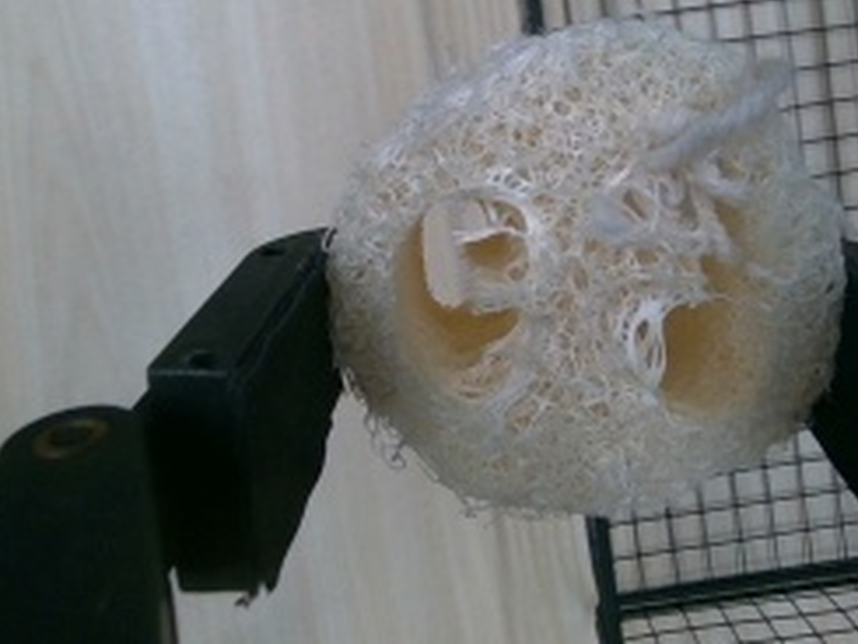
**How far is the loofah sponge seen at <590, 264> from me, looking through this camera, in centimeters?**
It's about 7.3 centimeters away.

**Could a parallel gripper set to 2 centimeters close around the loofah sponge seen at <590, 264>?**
No.

